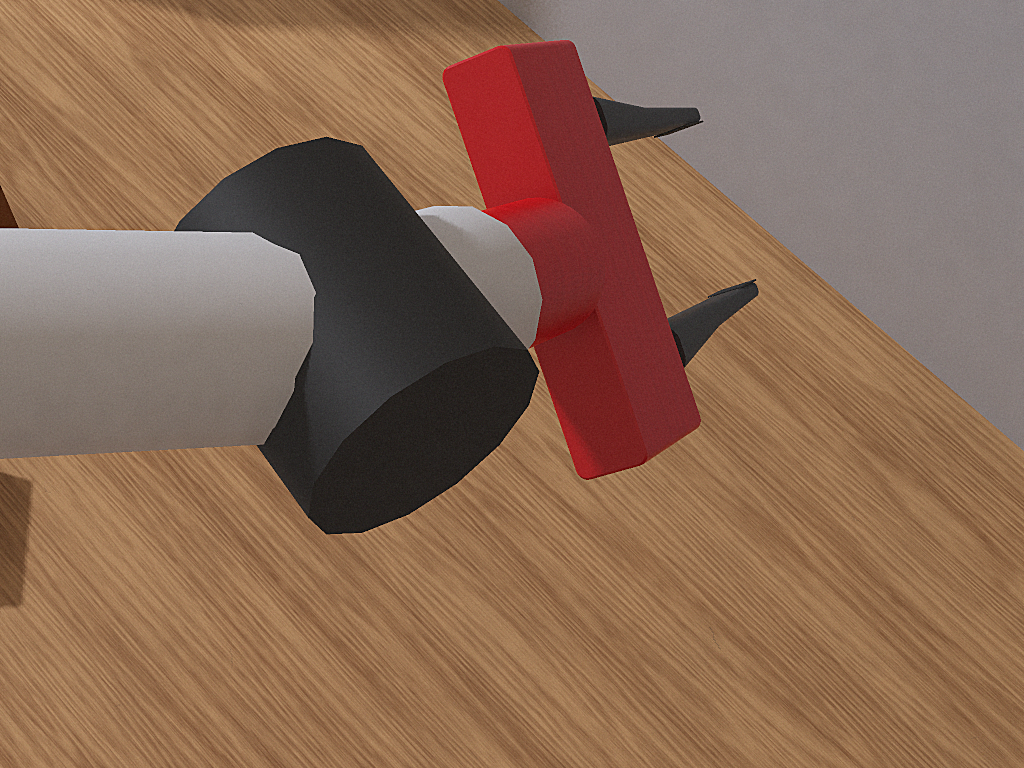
[INFO] depth at the point at <120, 751>: 38 inches
[INFO] the point at <232, 642> distance from lens: 39 inches
[INFO] viewer distance to the point at <746, 268>: 43 inches
[INFO] the point at <451, 585> depth estimate: 40 inches
[INFO] the point at <545, 97> camera distance: 25 inches
[INFO] the point at <321, 364> camera depth: 19 inches
[INFO] 3D dist the point at <232, 642> to the point at <120, 751>: 3 inches
[INFO] the point at <419, 7> depth value: 47 inches
